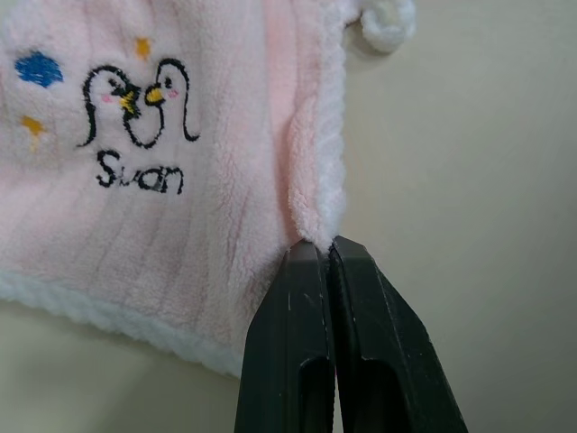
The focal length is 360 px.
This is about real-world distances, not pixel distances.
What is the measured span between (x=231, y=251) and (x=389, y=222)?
0.047m

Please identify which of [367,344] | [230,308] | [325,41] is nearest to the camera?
[367,344]

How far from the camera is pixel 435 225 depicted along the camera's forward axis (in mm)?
110

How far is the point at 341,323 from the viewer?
0.221ft

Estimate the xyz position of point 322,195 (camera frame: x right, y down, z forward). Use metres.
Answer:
(0.009, -0.006, 0.094)

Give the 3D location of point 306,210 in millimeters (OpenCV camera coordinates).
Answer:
(4, -2, 91)

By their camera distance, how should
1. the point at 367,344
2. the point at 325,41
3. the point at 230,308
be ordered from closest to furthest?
the point at 367,344 → the point at 230,308 → the point at 325,41

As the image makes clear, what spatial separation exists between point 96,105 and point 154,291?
3.04 inches

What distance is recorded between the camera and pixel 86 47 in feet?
0.437

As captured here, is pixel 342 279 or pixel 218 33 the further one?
pixel 218 33

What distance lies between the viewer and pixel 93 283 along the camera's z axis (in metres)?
0.115

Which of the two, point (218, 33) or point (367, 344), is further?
point (218, 33)

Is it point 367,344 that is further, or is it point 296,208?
point 296,208

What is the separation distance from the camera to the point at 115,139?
0.134 meters

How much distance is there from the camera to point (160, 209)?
0.400 feet

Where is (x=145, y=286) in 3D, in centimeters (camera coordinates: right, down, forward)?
(-4.4, 2.1, 11.0)

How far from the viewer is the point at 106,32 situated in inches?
5.18

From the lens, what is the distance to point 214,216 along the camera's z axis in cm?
10.1

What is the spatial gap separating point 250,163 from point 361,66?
69 mm

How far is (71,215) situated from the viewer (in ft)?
0.423

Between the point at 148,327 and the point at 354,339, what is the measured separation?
0.070 meters

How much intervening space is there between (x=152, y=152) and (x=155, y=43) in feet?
0.128

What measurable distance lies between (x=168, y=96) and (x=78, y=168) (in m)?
0.045
